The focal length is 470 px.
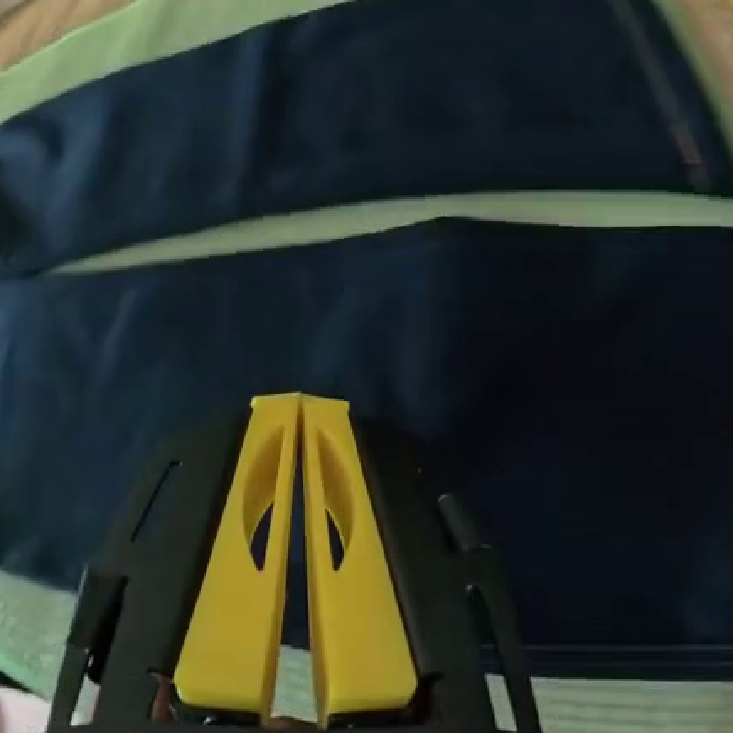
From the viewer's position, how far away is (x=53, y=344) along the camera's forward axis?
25.8cm

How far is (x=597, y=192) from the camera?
216mm

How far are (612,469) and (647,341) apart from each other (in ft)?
0.188

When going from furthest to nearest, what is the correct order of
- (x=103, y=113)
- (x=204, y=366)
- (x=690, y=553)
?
(x=103, y=113) → (x=204, y=366) → (x=690, y=553)

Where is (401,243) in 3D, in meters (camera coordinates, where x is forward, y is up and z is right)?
(0.229, 0.060, 0.018)

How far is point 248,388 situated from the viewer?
220 mm

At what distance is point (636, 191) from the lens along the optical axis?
21.2cm

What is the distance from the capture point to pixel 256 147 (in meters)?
0.269

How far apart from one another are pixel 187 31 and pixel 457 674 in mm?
467

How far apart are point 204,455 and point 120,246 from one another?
0.242m

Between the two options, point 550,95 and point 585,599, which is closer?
point 585,599

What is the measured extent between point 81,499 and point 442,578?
0.225 m

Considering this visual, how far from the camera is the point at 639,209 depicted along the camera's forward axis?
20.9 cm

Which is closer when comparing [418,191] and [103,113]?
[418,191]

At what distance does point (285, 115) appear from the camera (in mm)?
272

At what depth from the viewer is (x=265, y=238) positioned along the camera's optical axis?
249 millimetres

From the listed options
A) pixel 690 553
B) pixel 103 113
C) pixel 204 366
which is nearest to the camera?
pixel 690 553

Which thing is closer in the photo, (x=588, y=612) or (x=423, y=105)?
(x=588, y=612)

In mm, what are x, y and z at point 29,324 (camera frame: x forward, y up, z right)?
(270, 34, -226)

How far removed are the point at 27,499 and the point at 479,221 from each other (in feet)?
0.963

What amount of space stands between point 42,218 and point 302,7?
0.258m

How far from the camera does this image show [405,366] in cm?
20.9

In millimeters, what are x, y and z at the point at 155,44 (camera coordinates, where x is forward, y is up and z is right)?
(345, 293, -174)
